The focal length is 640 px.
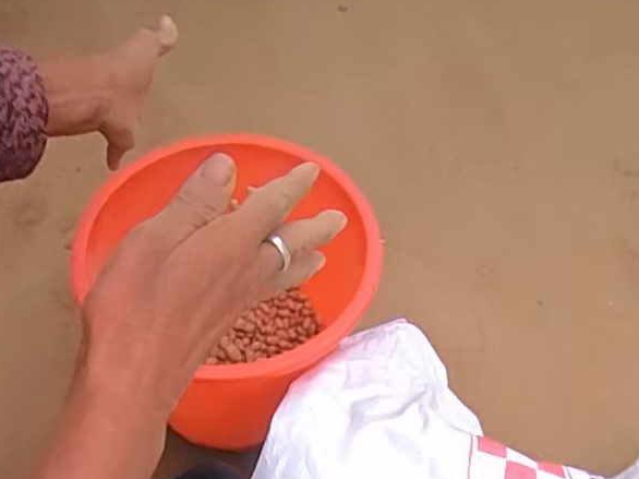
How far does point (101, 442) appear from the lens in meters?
0.225

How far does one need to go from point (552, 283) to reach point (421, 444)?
28.31 inches

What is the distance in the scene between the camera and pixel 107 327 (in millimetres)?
250

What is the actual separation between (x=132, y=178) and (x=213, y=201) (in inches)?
15.71

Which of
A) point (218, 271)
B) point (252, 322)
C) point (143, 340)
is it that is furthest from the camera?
point (252, 322)

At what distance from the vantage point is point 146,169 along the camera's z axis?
66.3cm

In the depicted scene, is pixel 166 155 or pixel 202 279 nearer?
pixel 202 279

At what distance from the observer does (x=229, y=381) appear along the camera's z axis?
1.787ft

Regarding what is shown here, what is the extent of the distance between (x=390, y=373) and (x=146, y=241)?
39.4 centimetres

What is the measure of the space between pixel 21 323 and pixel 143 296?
706 mm

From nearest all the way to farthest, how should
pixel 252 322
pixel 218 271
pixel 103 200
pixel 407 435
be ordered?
pixel 218 271 < pixel 407 435 < pixel 103 200 < pixel 252 322

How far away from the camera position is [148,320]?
0.252m

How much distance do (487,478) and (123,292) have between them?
1.194 feet

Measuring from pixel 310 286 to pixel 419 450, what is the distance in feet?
1.110

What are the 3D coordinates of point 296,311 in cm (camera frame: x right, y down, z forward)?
(-3.1, 9.3, 83.7)

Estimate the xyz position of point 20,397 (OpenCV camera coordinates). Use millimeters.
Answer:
(-373, 197, 795)

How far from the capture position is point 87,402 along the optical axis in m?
0.233

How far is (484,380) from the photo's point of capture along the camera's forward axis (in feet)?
2.810

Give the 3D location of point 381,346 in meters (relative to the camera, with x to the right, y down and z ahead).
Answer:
(0.063, 0.109, 0.660)

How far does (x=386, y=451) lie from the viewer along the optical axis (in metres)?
0.518

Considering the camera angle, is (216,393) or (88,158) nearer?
(216,393)

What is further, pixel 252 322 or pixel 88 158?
pixel 88 158

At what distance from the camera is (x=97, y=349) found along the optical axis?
0.807ft
